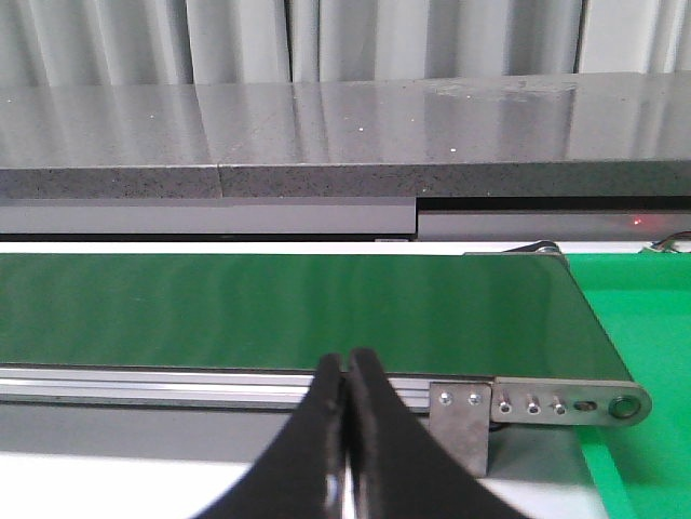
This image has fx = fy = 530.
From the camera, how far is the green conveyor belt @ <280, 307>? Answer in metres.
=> 0.369
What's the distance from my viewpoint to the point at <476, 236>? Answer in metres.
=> 0.618
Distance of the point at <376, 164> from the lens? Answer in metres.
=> 0.579
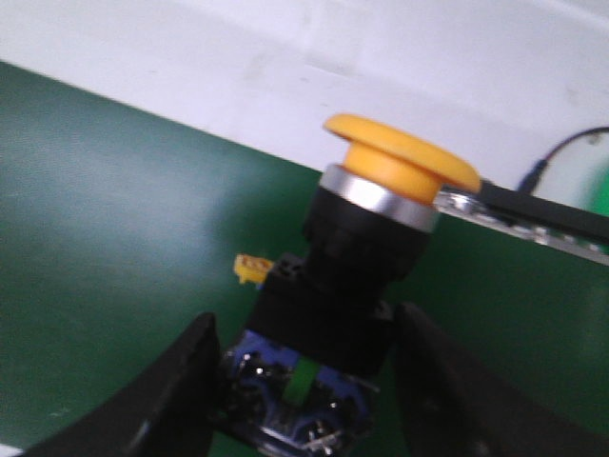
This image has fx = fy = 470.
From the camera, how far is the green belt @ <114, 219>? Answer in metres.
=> 0.201
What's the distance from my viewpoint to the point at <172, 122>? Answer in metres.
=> 0.203
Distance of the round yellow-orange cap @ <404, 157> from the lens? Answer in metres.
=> 0.100
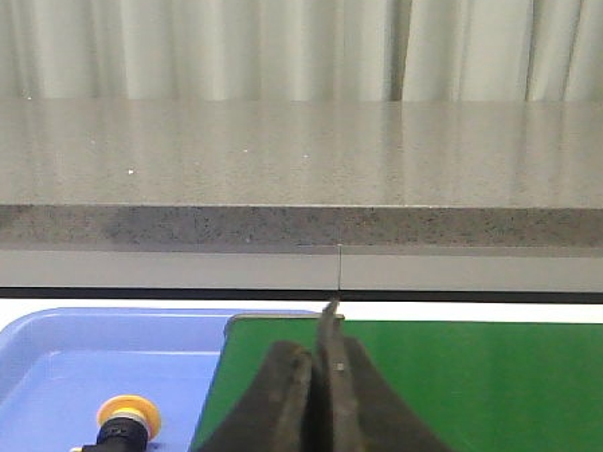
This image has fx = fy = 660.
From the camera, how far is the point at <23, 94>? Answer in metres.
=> 1.243
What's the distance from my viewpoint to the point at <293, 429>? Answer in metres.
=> 0.089
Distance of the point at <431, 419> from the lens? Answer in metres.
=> 0.338
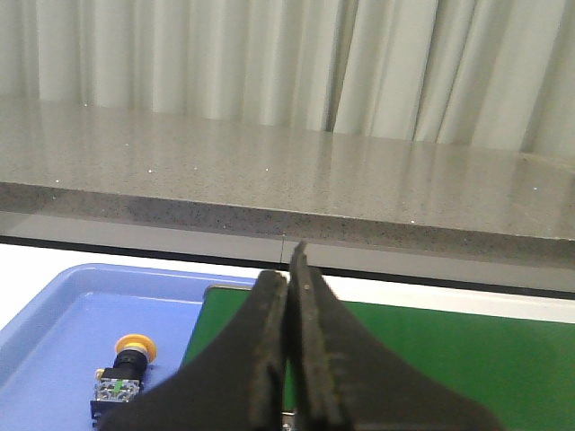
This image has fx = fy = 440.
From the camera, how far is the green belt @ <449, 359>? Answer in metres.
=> 0.388
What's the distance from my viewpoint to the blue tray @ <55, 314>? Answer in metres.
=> 0.480
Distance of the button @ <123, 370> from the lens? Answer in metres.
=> 0.387
